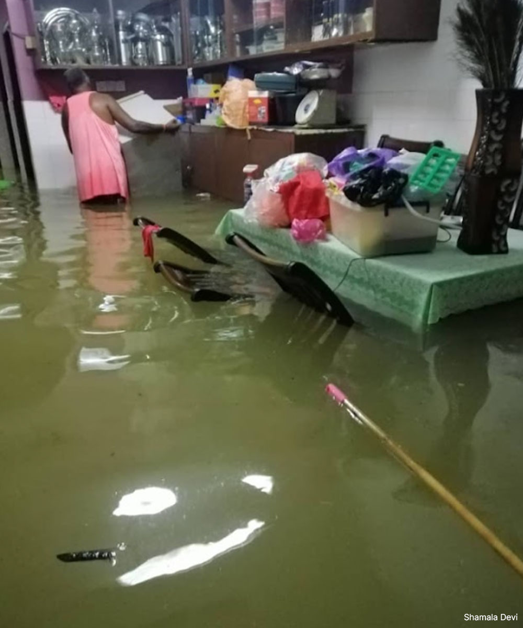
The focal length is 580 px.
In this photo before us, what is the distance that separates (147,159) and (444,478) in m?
4.41

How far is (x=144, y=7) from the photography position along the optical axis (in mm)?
5621

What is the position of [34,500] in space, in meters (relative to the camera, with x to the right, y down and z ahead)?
(-0.52, 0.43, 1.33)

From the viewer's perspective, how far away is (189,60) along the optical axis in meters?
5.52

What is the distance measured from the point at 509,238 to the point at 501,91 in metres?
0.67

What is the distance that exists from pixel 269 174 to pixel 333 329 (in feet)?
3.17

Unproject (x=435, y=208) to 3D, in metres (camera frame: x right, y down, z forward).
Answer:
(0.67, -0.41, 2.23)

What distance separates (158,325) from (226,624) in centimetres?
139

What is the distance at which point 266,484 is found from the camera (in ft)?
4.48

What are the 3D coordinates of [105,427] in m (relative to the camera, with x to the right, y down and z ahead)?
(-0.43, 0.31, 1.61)

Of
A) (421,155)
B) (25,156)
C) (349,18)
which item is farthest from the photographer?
(25,156)

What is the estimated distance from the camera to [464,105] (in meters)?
3.07

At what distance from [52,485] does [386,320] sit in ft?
4.46

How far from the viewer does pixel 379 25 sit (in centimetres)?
301

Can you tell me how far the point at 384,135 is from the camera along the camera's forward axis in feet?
11.9

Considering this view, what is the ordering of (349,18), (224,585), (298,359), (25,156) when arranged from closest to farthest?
1. (224,585)
2. (298,359)
3. (349,18)
4. (25,156)

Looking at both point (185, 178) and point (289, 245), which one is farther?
point (185, 178)

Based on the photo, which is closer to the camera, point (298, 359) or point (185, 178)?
point (298, 359)

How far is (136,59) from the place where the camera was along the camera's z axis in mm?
5555

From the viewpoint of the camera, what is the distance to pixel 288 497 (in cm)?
132

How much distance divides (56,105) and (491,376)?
5178 mm

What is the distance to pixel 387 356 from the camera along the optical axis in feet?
6.51

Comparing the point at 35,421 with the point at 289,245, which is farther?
the point at 289,245
